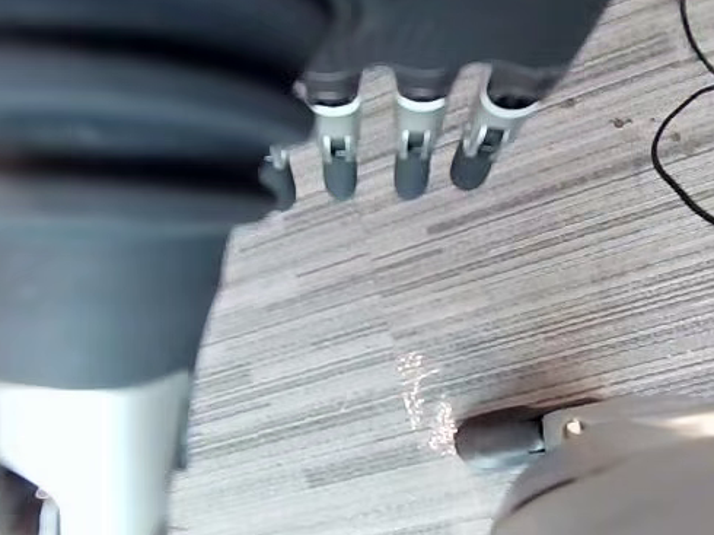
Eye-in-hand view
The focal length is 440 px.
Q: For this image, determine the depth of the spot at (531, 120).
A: 65.1 cm
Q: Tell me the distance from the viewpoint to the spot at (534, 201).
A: 61.7 cm
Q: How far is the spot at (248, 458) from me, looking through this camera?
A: 59.3 cm
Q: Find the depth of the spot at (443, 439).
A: 55.4 cm
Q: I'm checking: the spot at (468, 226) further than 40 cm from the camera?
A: Yes
